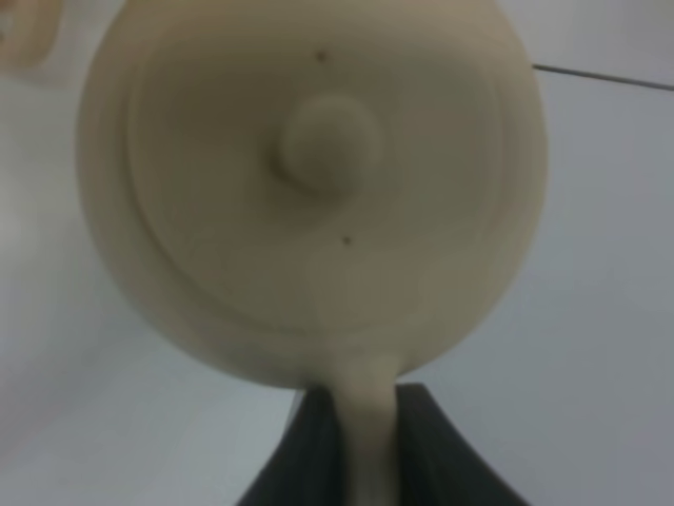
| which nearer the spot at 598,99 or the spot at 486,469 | the spot at 486,469 |
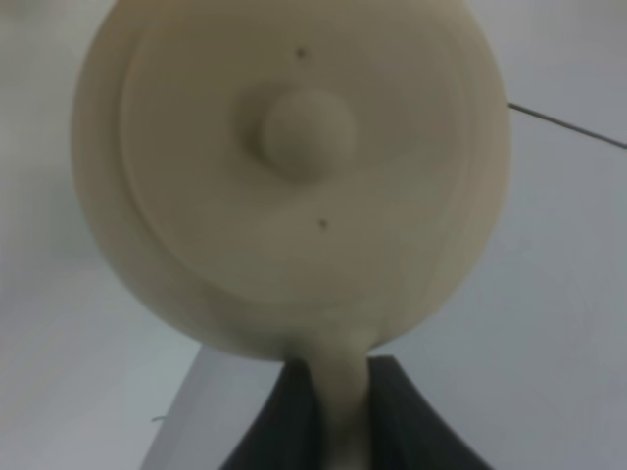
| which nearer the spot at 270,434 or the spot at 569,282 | the spot at 270,434 |
